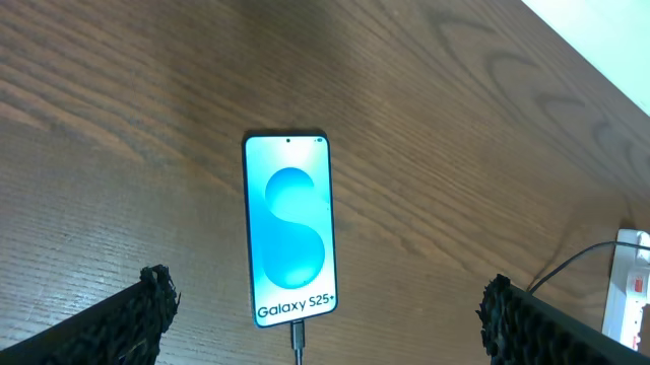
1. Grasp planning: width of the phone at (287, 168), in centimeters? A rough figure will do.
7 cm
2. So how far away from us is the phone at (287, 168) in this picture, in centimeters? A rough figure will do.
27 cm
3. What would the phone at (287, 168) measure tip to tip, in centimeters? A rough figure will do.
16 cm
